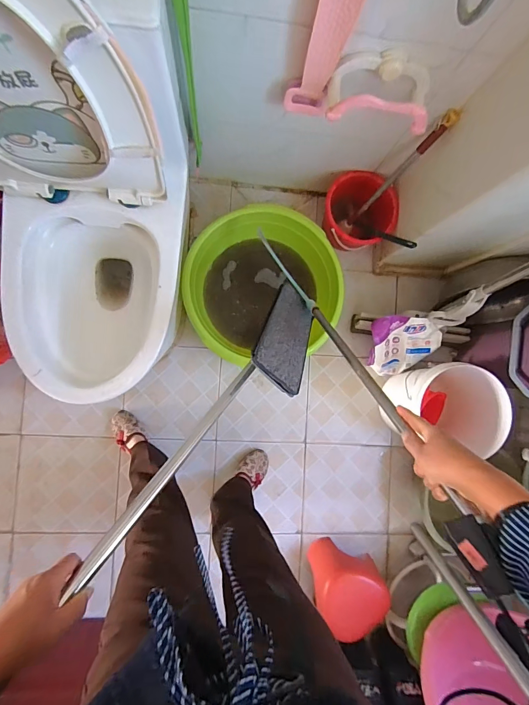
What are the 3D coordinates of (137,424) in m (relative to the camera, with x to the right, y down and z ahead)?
(-0.393, 0.224, 1.138)

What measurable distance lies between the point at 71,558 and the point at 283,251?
98.9 cm

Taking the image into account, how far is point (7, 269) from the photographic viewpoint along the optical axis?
0.786 meters

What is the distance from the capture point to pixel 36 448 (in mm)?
1141

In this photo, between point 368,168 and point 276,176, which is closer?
point 368,168

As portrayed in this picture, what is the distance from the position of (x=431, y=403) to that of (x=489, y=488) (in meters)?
0.902

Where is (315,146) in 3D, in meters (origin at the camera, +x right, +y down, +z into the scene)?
(0.149, -0.603, 1.077)

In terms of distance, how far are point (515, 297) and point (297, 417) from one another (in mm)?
797

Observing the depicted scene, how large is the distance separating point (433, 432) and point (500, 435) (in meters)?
0.719

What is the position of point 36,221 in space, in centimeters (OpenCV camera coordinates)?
(-49.6, -28.6, 80.0)

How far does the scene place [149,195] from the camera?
2.526ft

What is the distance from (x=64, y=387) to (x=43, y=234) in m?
0.346

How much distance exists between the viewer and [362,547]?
123.6 centimetres

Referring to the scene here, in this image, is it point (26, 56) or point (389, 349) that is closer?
point (26, 56)

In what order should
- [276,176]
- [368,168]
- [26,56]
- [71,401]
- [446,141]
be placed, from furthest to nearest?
1. [276,176]
2. [368,168]
3. [446,141]
4. [71,401]
5. [26,56]

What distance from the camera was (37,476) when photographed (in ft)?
3.727

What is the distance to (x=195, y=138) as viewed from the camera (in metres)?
0.904

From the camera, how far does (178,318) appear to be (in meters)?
1.170

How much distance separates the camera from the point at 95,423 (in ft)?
3.772

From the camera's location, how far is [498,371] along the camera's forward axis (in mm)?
1024

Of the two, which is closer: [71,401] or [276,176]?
[71,401]

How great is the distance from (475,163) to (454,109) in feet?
0.429

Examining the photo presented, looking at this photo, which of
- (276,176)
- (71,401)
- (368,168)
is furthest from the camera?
(276,176)
